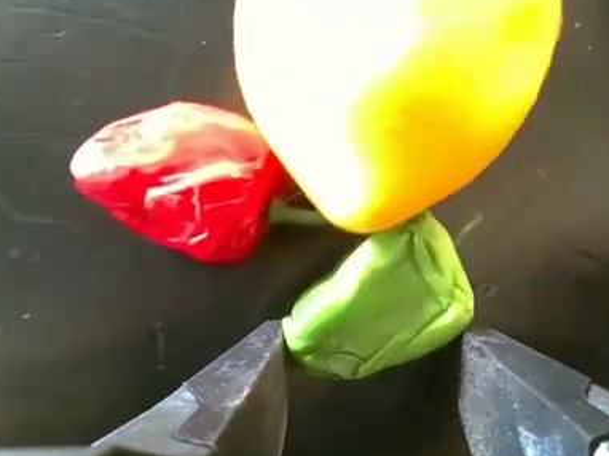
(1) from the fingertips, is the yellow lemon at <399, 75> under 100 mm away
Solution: Yes.
